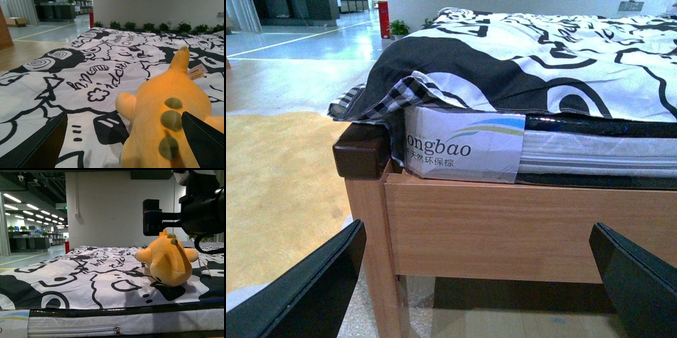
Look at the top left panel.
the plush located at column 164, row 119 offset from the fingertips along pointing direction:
31 millimeters
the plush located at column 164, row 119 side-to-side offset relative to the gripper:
right by 46 millimeters
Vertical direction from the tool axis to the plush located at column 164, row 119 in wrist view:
down
